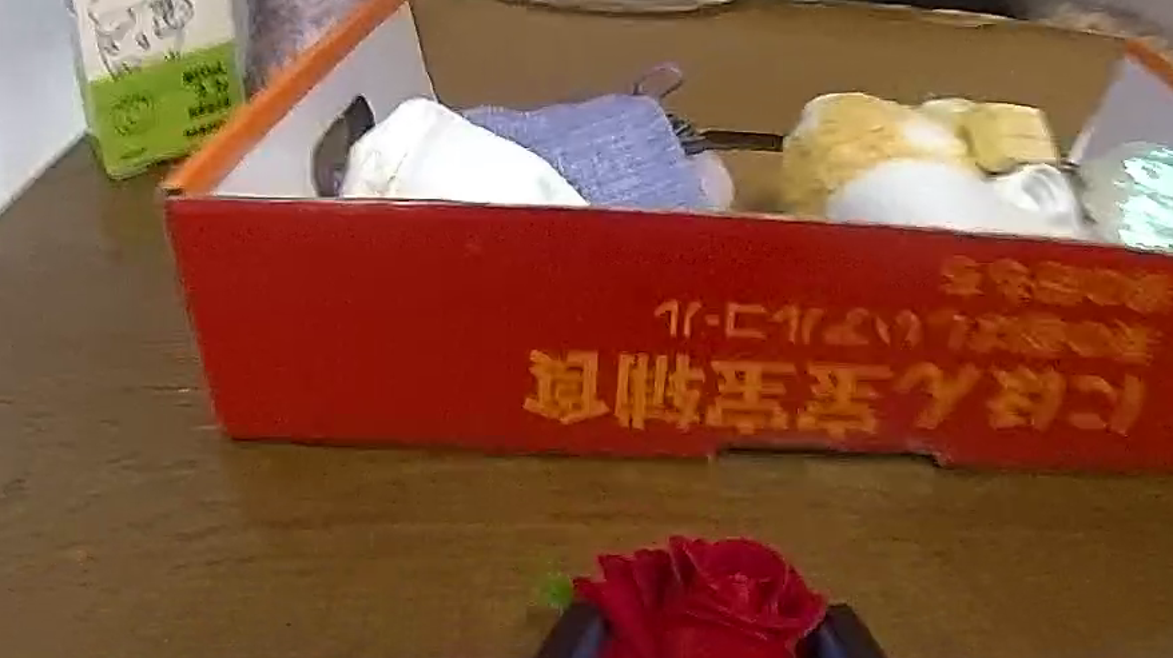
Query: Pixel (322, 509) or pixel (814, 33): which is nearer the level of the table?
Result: pixel (322, 509)
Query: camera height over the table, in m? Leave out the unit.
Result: 0.157
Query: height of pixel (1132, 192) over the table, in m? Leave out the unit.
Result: 0.051
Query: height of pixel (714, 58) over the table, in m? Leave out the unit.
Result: 0.041
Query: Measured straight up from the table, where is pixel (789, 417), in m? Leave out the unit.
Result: 0.018
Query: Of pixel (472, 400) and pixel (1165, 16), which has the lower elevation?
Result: pixel (472, 400)
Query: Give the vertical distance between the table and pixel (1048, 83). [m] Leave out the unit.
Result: 0.044
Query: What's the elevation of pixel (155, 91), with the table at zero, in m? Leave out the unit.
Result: 0.035
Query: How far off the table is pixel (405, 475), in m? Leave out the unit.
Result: 0.000
